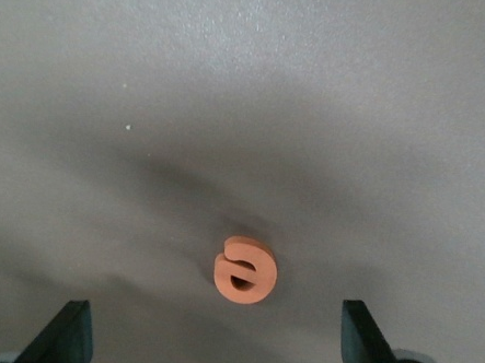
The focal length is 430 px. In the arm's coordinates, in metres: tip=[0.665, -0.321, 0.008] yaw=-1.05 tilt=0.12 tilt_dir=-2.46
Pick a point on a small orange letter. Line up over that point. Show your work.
Small orange letter: at (246, 267)
Spot straight below the gripper: (218, 290)
Error right in the picture ≈ 0.011 m
Error up in the picture ≈ 0.013 m
Picture right, in the arm's axes = (cos(yaw), sin(yaw)) = (cos(-1.05), sin(-1.05)) = (0.498, -0.867)
Picture up, in the arm's axes = (-sin(yaw), cos(yaw)) = (0.867, 0.498)
Move = error right × picture right + error up × picture up = 0.011 × (0.498, -0.867) + 0.013 × (0.867, 0.498) = (0.017, -0.003) m
New position = tip + move = (0.665, -0.321) + (0.017, -0.003) = (0.682, -0.324) m
Distance to move = √(0.017² + (-0.003)²) = 0.017 m
Already lined up (within 0.02 m)? 0.017 < 0.02, so yes
